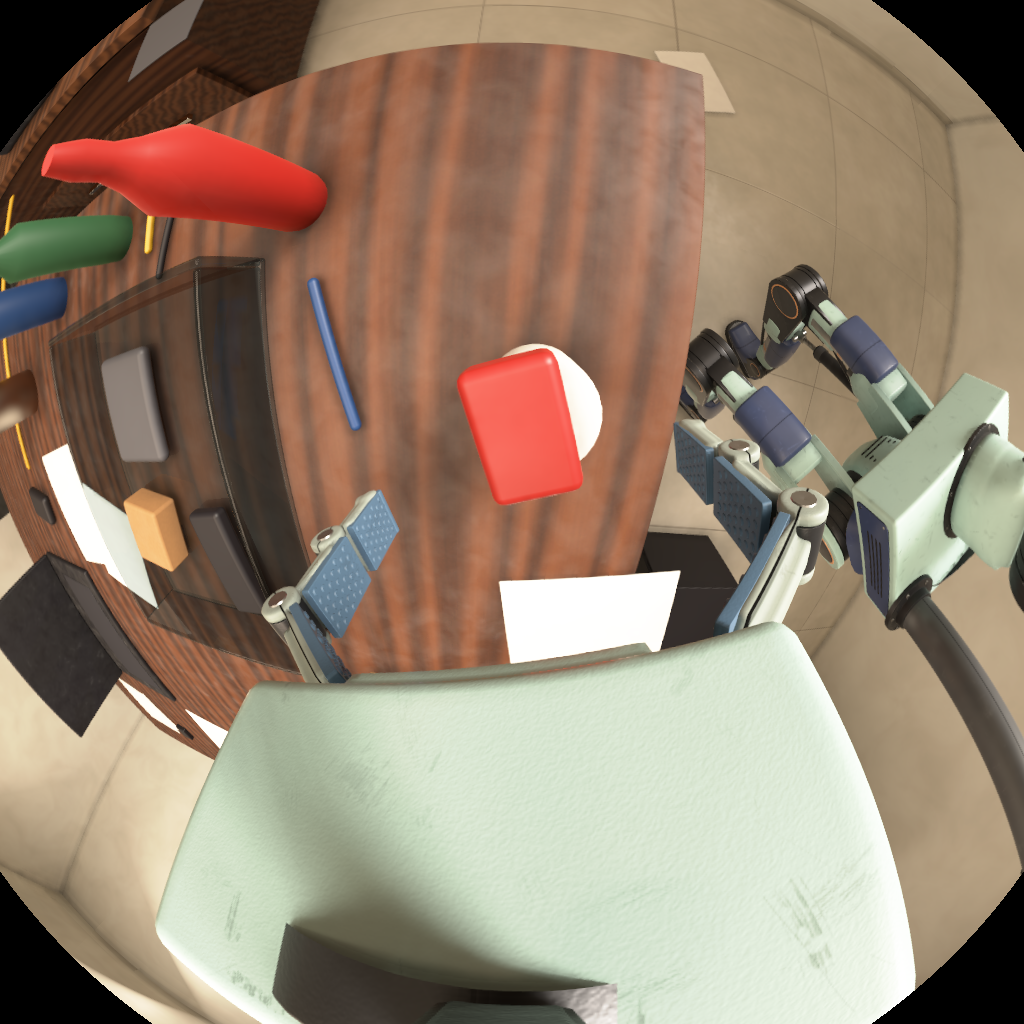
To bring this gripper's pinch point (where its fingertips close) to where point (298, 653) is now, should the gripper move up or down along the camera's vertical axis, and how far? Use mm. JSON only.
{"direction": "down", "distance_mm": 58}

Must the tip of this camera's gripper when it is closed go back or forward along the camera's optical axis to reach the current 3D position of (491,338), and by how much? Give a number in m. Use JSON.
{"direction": "forward", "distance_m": 0.135}

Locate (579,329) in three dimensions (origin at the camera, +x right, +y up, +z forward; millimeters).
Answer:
(58, 158, 297)

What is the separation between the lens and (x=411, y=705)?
46 mm

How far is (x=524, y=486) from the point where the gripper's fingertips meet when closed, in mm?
62

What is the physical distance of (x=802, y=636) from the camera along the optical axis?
62.67 inches

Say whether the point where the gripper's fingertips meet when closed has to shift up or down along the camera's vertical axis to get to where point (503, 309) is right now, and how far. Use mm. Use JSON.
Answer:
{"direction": "up", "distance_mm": 158}

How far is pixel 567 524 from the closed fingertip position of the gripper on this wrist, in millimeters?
236

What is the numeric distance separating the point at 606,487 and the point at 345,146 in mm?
431

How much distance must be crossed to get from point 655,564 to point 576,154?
1090 millimetres

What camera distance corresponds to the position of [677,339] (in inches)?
11.54

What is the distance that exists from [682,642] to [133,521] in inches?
57.22

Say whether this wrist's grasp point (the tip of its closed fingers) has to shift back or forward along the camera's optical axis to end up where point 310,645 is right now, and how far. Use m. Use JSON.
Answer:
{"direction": "back", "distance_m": 0.081}

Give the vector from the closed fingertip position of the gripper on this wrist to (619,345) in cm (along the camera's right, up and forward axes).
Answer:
(8.8, 13.1, 13.2)

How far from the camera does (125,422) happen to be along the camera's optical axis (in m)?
0.313

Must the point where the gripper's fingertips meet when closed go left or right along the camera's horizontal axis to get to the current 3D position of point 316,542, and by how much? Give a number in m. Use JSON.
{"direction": "left", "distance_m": 0.087}

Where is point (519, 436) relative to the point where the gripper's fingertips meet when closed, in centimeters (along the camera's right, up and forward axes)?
(-0.2, 2.8, 4.6)

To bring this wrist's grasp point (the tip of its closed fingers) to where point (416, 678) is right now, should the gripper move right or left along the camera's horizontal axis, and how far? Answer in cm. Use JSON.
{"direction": "left", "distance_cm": 2.2}

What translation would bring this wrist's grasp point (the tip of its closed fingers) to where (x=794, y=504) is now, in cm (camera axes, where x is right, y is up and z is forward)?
(7.0, -1.3, -8.7)

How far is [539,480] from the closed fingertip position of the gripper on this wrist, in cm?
6.1
